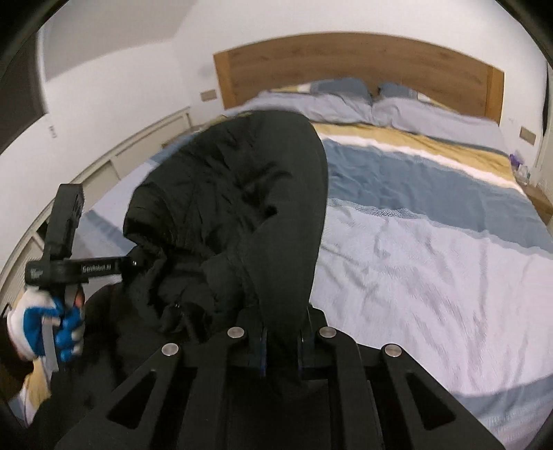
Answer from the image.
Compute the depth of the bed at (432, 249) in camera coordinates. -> ~30.9 cm
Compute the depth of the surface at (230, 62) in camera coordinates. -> ~107.1 cm
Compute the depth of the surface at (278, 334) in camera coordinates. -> ~8.5 cm
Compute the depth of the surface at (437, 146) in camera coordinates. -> ~60.2 cm
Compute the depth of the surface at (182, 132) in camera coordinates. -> ~155.9 cm
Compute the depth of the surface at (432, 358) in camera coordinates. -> ~18.9 cm
